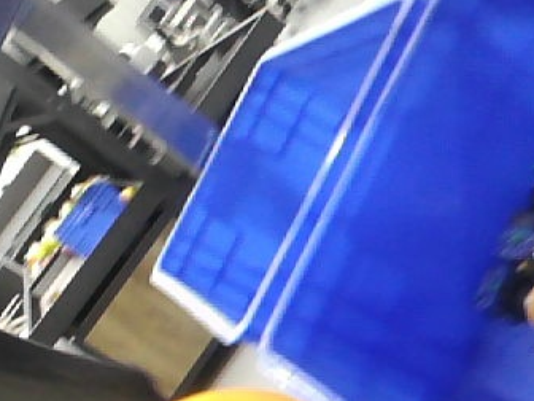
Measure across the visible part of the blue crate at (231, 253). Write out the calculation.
Real span ≈ 32.0 cm
Opposite edges: (200, 317), (348, 21)
Span in pixels = √((348 - 200)² + (317 - 21)²) = 331 px
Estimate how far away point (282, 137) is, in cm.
101.0
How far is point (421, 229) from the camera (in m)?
0.586
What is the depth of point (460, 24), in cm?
57.4
